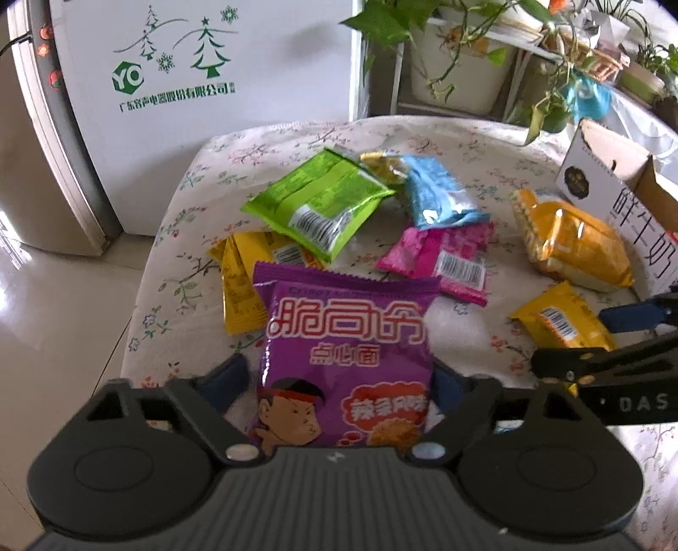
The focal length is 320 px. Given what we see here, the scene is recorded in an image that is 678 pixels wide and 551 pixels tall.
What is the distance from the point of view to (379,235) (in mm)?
221

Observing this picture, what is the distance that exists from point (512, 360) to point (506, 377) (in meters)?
0.013

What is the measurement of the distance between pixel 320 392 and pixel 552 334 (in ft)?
0.449

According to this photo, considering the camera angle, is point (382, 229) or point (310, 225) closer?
point (310, 225)

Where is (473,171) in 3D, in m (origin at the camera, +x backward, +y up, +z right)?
(-0.300, 0.122, 0.148)

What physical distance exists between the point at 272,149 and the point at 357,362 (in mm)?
278

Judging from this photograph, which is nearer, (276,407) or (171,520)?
(171,520)

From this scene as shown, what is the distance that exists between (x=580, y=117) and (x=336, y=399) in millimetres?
597

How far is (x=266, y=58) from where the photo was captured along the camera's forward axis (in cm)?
30.8

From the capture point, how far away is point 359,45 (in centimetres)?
30.6

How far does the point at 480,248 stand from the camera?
0.198 m

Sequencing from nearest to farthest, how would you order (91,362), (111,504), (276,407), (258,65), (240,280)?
(111,504), (276,407), (240,280), (258,65), (91,362)

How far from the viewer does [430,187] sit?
0.195m

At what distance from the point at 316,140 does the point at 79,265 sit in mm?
671

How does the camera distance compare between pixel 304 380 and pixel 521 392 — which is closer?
pixel 521 392

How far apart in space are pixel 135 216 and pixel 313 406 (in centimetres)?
64.9

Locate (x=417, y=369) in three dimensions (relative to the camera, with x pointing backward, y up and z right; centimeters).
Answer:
(-12.2, -3.4, 3.3)

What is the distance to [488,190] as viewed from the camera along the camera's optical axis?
0.896 feet

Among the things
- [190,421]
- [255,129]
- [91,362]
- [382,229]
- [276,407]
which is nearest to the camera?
[190,421]

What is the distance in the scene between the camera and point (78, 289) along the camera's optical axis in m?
0.549

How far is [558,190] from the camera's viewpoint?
11.22 inches

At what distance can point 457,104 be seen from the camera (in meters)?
0.564

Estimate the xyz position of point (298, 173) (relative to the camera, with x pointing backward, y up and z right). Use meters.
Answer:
(-0.199, 0.073, -0.024)
